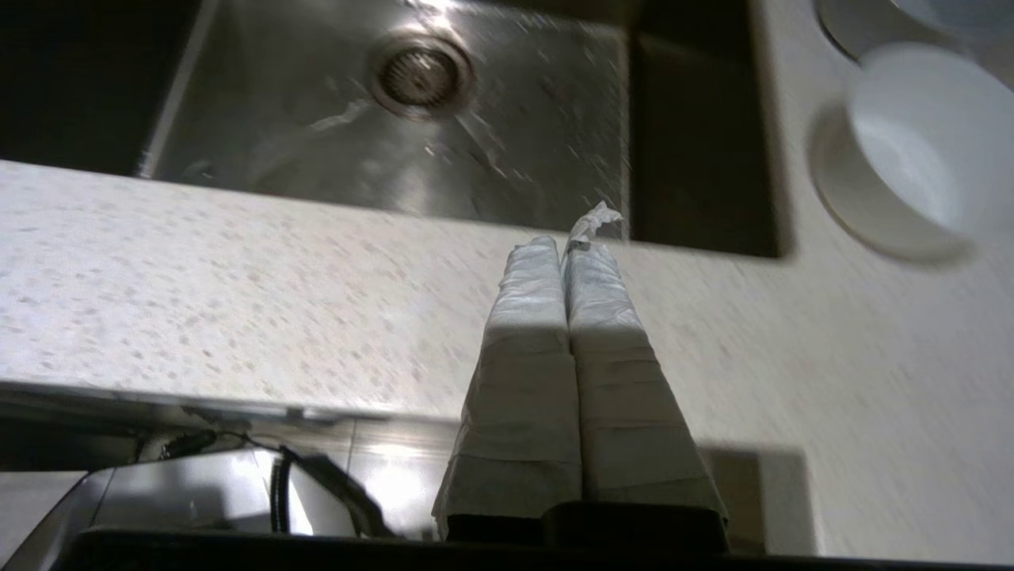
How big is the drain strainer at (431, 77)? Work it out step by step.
Real span: about 10.8 cm
Edges: (371, 77), (470, 77)
Span in the image = 470 - 371 = 99 px
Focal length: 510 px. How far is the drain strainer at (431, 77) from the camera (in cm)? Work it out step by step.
Distance from the camera = focal length * real span / span in the image = 510 * 10.8 / 99 = 55.6 cm
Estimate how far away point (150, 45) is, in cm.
47.7
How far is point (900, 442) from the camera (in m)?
0.246
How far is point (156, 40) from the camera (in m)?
0.483
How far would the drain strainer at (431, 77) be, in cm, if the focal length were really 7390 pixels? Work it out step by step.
Distance from the camera = focal length * real span / span in the image = 7390 * 10.8 / 99 = 806.2 cm
